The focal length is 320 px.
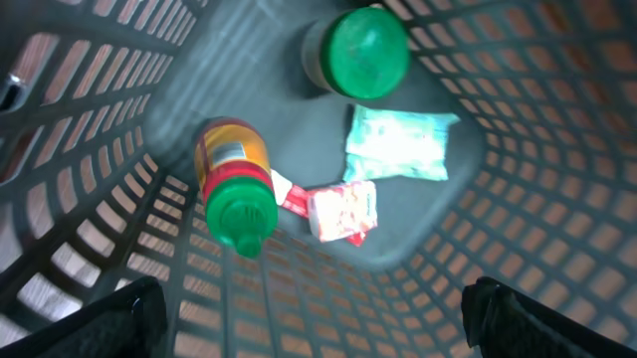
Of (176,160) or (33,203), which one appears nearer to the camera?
(33,203)

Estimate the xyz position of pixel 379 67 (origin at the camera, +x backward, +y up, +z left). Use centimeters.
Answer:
(-24.6, 8.6, -4.6)

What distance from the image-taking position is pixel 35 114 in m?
0.11

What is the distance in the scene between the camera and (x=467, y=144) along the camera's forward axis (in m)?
0.40

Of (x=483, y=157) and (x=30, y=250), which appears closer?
(x=30, y=250)

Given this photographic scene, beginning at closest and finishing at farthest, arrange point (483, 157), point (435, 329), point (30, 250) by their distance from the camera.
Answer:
point (30, 250) < point (435, 329) < point (483, 157)

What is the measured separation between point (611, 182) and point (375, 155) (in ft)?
0.69

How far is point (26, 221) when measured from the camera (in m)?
0.14

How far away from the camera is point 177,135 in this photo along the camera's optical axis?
0.972 ft

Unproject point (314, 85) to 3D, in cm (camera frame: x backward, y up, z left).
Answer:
(-32.0, 9.4, 0.6)

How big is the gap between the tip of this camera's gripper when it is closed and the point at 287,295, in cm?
17.7

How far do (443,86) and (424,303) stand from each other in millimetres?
248

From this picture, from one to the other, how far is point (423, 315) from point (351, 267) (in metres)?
0.10

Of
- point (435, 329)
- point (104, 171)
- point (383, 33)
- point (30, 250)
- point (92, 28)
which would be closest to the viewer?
point (92, 28)

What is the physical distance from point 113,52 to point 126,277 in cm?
11.6

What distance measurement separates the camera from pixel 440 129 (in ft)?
1.16

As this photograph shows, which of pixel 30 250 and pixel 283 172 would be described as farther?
pixel 283 172

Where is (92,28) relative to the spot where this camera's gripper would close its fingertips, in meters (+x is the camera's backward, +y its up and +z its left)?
(-0.016, 0.087, 0.079)

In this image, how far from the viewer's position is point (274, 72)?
0.30 metres

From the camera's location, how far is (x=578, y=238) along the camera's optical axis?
30.0cm

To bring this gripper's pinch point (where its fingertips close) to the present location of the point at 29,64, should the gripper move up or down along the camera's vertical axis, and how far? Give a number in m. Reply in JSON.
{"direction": "up", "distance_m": 0.067}

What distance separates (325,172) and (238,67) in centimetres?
13.9

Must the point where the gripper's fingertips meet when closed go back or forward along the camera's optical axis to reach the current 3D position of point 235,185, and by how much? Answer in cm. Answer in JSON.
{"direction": "forward", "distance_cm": 8.2}

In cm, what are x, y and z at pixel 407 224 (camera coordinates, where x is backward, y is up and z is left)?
(-41.9, -5.7, -11.4)

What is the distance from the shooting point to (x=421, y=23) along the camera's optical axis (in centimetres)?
26.8

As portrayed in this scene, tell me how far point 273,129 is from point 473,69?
0.629 feet

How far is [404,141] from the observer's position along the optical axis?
340 mm
